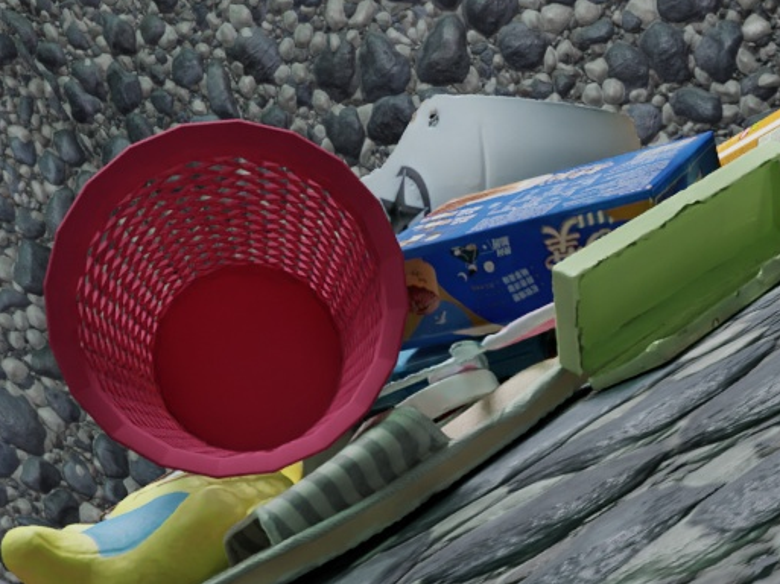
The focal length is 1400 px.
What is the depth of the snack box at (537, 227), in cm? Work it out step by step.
Endpoints: (404, 257), (717, 166)
Actual span ≈ 21.6 cm
Span in pixels = √((717 - 404)² + (257 - 166)²) = 326 px
Distance from the camera = focal length · actual span / span in pixels = 1400 · 21.6 / 326 = 92.8 cm
